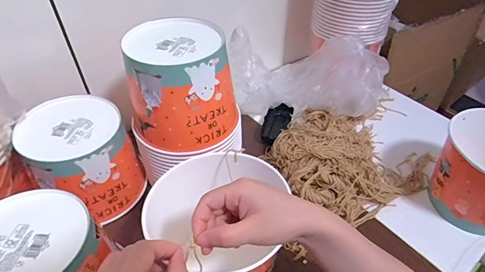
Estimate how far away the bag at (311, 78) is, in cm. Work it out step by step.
Edges: (229, 63), (389, 69)
Physical span ~ 31.5 cm
Span in the image = sqrt((389 - 229)**2 + (69 - 63)**2) = 160 px
Focal length ~ 330 px
Distance from the camera = focal length * physical span / span in the image = 330 * 31.5 / 160 = 65.0 cm
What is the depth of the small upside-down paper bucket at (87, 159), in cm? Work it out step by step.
Edges: (45, 101), (121, 217)
Physical span ~ 20.6 cm
Span in the image = sqrt((121 - 45)**2 + (217 - 101)**2) = 139 px
Distance from the camera = focal length * physical span / span in the image = 330 * 20.6 / 139 = 48.9 cm
